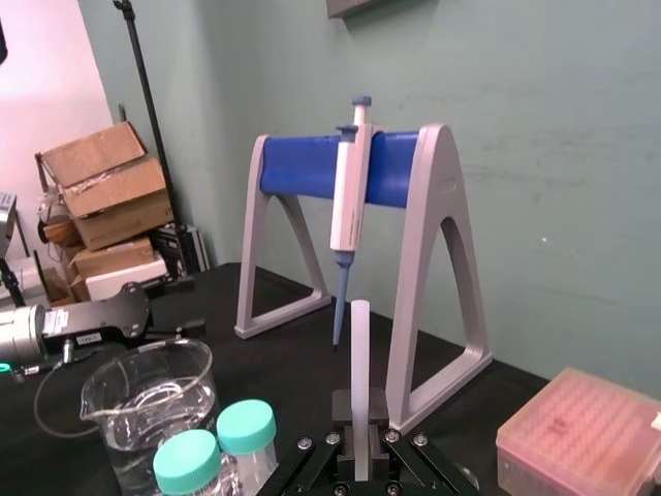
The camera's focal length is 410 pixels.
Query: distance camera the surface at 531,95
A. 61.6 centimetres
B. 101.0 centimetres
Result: A. 61.6 centimetres
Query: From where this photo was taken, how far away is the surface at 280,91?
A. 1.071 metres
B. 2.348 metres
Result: A. 1.071 metres
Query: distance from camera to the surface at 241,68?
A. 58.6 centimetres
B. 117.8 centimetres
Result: B. 117.8 centimetres
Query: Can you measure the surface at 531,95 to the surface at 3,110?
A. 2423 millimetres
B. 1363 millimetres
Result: A. 2423 millimetres
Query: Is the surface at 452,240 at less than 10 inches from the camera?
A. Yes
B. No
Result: B. No
